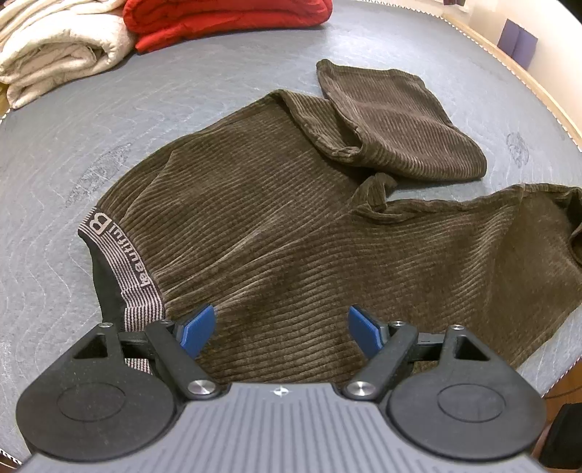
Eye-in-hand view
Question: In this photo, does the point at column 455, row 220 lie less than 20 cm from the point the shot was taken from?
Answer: No

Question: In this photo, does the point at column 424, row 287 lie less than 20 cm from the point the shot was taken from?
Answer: No

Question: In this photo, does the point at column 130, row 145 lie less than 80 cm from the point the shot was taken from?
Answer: Yes

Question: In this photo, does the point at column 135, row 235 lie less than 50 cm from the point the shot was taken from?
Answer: Yes

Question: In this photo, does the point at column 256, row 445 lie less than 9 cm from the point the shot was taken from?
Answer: Yes

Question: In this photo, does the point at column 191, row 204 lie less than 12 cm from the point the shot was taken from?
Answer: No

